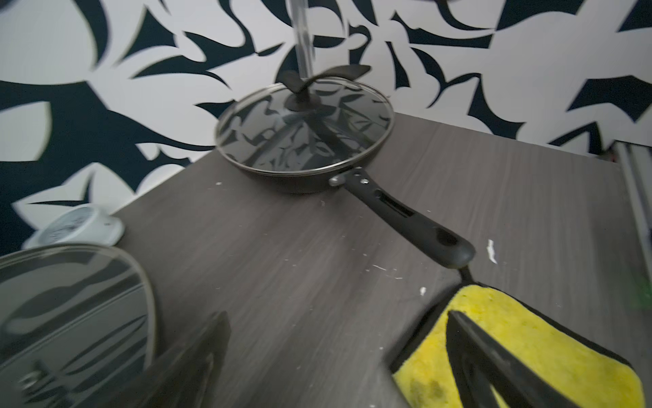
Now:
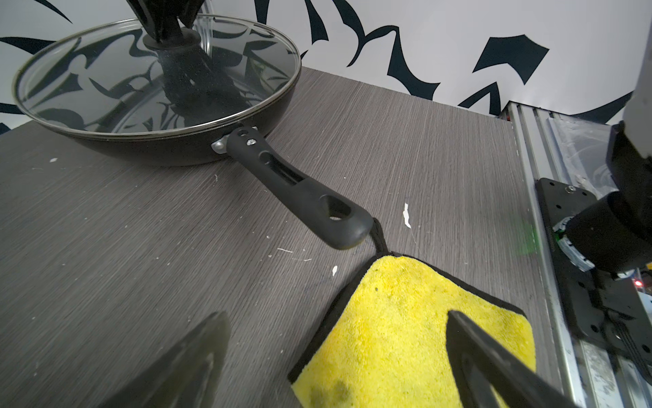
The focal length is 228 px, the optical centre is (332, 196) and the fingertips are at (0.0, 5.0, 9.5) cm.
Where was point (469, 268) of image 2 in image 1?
[562, 311]
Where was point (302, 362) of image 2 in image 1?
[402, 358]
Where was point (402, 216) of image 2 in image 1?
[486, 251]
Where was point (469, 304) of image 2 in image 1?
[563, 344]
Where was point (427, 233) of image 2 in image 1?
[514, 270]
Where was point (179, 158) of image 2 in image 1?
[301, 188]
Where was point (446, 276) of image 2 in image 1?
[536, 313]
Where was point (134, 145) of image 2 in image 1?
[281, 179]
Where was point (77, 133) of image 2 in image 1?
[247, 168]
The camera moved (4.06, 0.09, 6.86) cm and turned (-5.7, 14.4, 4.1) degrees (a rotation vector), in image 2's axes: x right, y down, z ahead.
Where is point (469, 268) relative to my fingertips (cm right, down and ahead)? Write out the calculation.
In image 1: (562, 311)
Lens distortion: small, but non-square pixels can throw off triangulation
Depth by eye ≈ 24.7 cm
Right of the camera ≈ 14.8 cm
Down from the camera ≈ 7.3 cm
Offset = (right, down, depth) − fingertips = (14.8, 7.3, 24.7) − (0.0, 5.0, 9.5) = (14.8, 2.3, 15.2) cm
Would the fingertips close on that exact spot? no
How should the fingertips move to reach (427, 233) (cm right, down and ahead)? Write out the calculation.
In image 1: (514, 270)
Lens distortion: small
Corrected for the turn = (514, 270) rotated by (5.7, -14.4, -4.1) degrees = (435, 228)
Parallax in x = 435 − 427 = 8 px, too small to triangulate
Depth by eye ≈ 27.0 cm
Right of the camera ≈ 11.3 cm
Down from the camera ≈ 4.0 cm
Offset = (right, down, depth) − fingertips = (11.3, 4.0, 27.0) − (0.0, 5.0, 9.5) = (11.3, -1.0, 17.5) cm
Would the fingertips close on that exact spot? no
